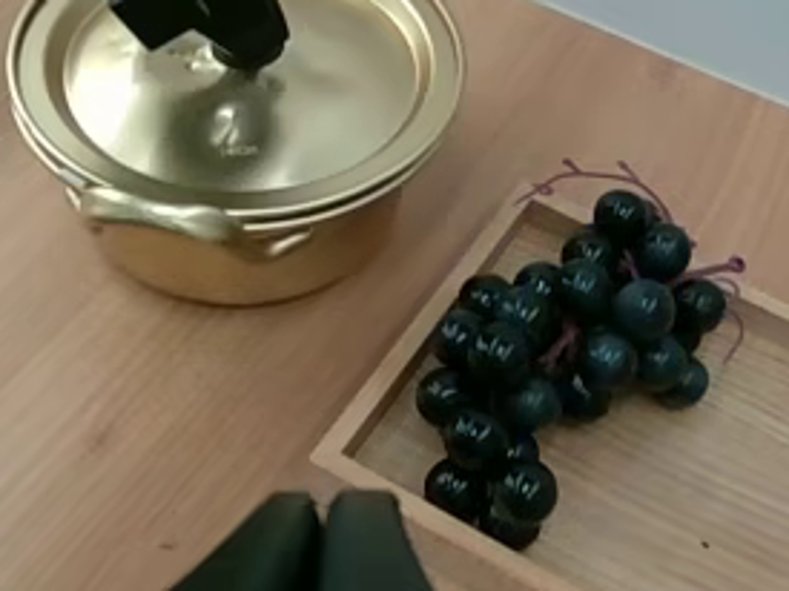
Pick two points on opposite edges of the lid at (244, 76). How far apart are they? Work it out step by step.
Real size ≈ 16.7 cm
Edges: (33, 137), (450, 18)
Size in the image = √((450 − 33)² + (137 − 18)²) = 434 px
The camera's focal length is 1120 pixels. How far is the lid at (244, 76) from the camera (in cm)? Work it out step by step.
Depth = focal length × real size / size in the image = 1120 × 16.7 / 434 = 43.1 cm
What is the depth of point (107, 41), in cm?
42.3
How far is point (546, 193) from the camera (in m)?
0.441
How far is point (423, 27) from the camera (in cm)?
44.5
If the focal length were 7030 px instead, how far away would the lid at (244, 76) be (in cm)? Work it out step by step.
Depth = focal length × real size / size in the image = 7030 × 16.7 / 434 = 270.5 cm
